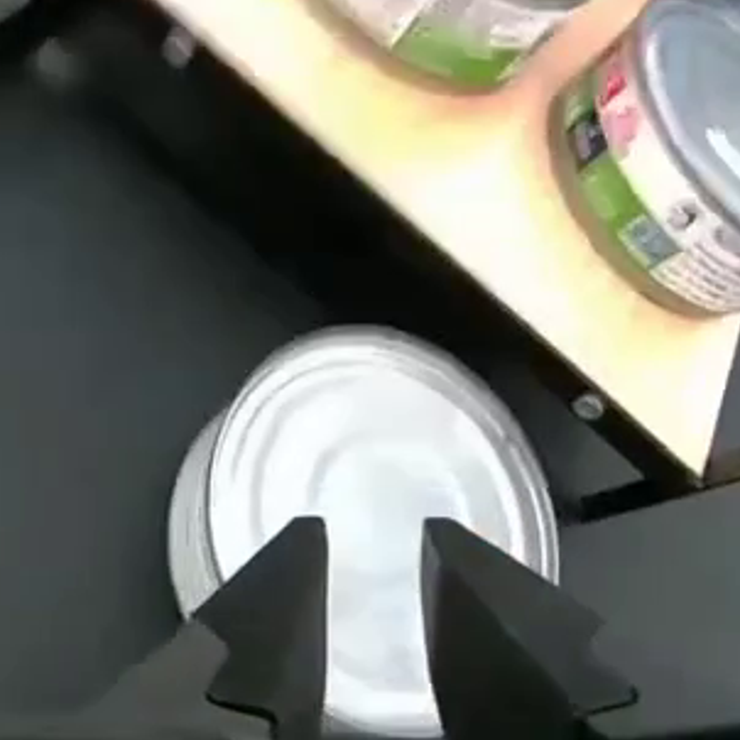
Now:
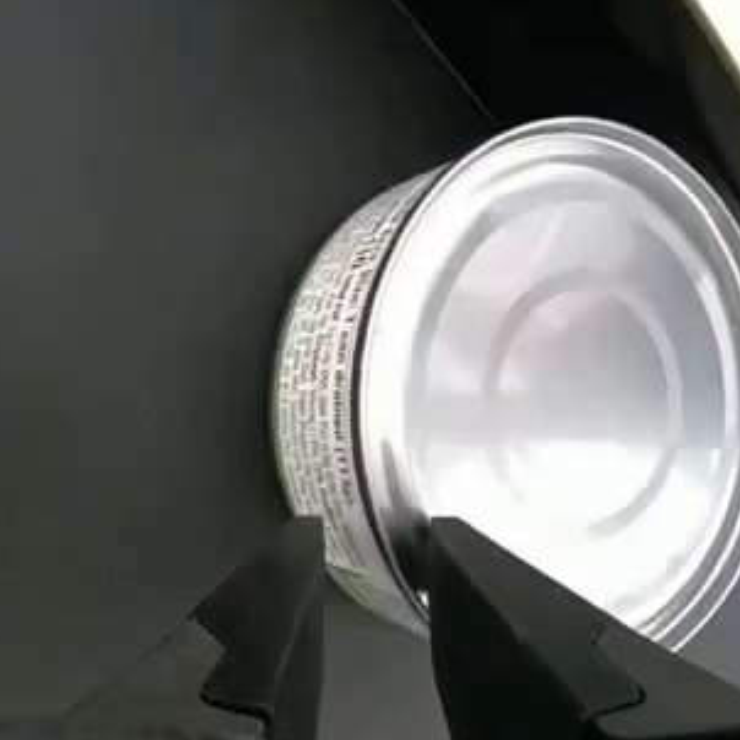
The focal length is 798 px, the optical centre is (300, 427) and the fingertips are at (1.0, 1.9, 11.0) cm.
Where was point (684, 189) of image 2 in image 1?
[427, 361]
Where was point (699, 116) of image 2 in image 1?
[449, 299]
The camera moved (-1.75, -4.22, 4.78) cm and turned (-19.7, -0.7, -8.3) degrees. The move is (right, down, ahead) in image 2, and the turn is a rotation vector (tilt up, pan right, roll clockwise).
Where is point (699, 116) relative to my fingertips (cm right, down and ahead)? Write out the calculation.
Same point in image 1: (449, 299)
Lens distortion: small
Corrected for the turn = (449, 299) rotated by (19.7, 0.7, 8.3) degrees = (519, 17)
Shift in x = 519 - 699 = -180 px
Pixels from centre = 519 - 300 = 219 px
Depth = (focal length × move right - pixels from centre × move ahead) / shift = (798 × (-1.75) - 219 × 4.78) / (-180) = (-1396.5 - 1046.82) / (-180) = -2443.32 / (-180) = 13.6 cm
Right of the camera = (x - centre x) × depth / focal length = (699 - 300) × 13.6 / 798 = 6.8 cm
Down from the camera = (y - centre y) × depth / focal length = (116 - 427) × 13.6 / 798 = -5.3 cm
Offset = (right, down, depth) - fingertips = (6.8, -5.3, 13.6) - (1.0, 1.9, 11.0) = (5.8, -7.2, 2.6) cm
If I closed now, would that point be between the fingertips? no
